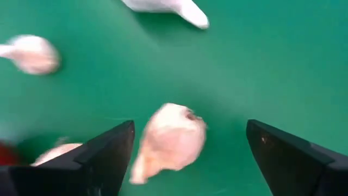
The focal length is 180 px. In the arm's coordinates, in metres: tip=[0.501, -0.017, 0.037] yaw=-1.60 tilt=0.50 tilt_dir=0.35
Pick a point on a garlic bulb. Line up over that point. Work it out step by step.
Garlic bulb: pixel (169, 138)
Spot straight below the gripper: (189, 127)
Error right in the image ≈ -0.013 m
Error up in the image ≈ -0.007 m
Image right, in the arm's axes = (cos(yaw), sin(yaw)) = (cos(-1.60), sin(-1.60)) = (-0.029, -1.000)
Image up, in the arm's axes = (-sin(yaw), cos(yaw)) = (1.000, -0.029)
Move = error right × image right + error up × image up = -0.013 × (-0.029, -1.000) + (-0.007) × (1.000, -0.029) = (-0.007, 0.013) m
New position = tip + move = (0.501, -0.017) + (-0.007, 0.013) = (0.494, -0.004) m
Length of the move = √((-0.007)² + 0.013²) = 0.015 m
Already lined up (within 0.02 m)? 0.015 < 0.02, so yes
